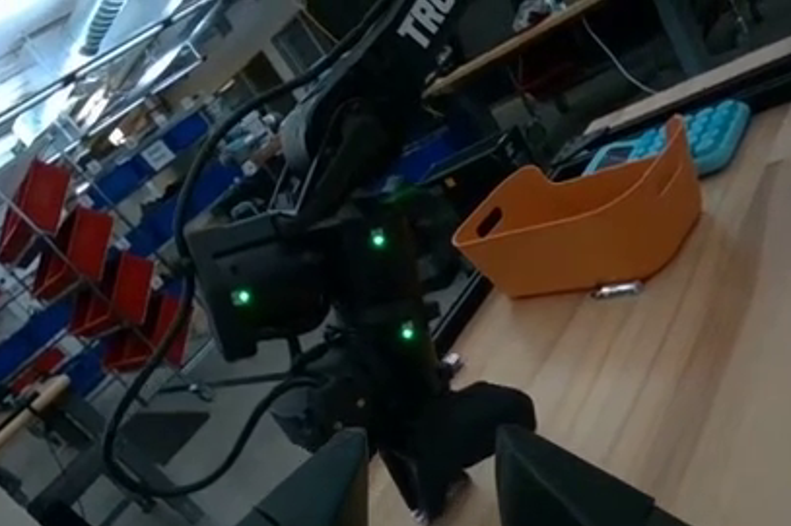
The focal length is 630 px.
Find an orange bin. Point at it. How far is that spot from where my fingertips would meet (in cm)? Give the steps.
Where the fingertips would meet: at (426, 461), depth ≈ 11.0 cm
Orange bin: at (585, 231), depth ≈ 49.9 cm
Ahead = object depth - fingertip depth = 49.9 - 11.0 = 38.9 cm
Right of the fingertips ≈ 16.3 cm
Down from the fingertips ≈ -11.4 cm
Straight-line distance = sqrt(ahead^2 + right^2 + down^2) = sqrt(38.9^2 + 16.3^2 + (-11.4)^2) = 43.7 cm
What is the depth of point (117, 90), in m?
4.658
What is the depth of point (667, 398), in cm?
39.1
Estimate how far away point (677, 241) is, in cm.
50.6
